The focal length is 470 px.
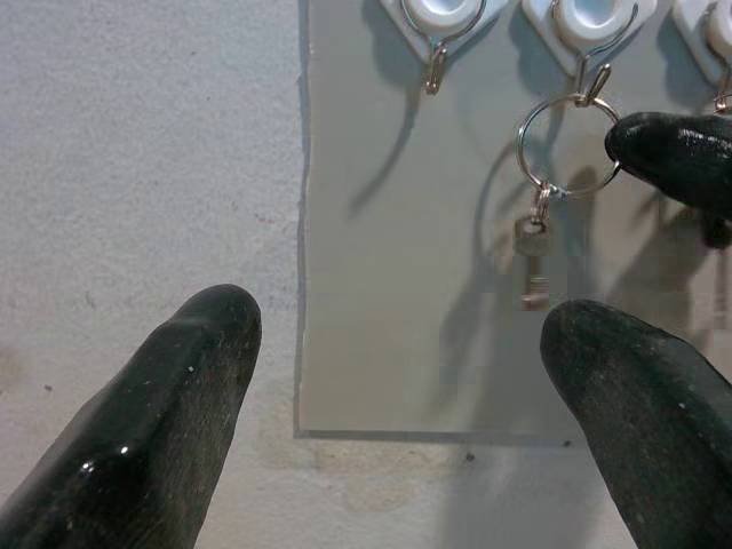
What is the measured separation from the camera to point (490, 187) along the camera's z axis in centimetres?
20.8

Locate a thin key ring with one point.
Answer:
(567, 144)

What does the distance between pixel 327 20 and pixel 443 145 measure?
7.1cm

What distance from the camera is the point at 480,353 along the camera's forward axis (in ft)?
0.763

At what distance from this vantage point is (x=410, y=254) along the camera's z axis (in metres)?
0.217

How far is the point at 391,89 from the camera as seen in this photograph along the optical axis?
0.197 meters

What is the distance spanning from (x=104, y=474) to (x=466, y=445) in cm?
22.4

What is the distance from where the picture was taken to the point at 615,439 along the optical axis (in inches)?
2.99

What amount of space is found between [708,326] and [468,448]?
134 mm

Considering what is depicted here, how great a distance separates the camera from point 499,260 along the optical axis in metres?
0.216

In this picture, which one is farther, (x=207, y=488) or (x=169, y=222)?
(x=169, y=222)

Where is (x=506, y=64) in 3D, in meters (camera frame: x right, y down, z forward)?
(0.056, -0.089, 0.195)

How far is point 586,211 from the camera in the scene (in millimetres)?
208

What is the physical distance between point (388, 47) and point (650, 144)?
107 mm

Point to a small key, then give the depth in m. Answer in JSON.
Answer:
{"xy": [532, 244], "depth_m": 0.208}

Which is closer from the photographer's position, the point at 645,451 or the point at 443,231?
the point at 645,451

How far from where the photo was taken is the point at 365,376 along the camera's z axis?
0.236m

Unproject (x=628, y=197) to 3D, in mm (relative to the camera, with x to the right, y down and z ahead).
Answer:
(115, -35, 207)

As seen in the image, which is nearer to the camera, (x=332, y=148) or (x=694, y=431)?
(x=694, y=431)
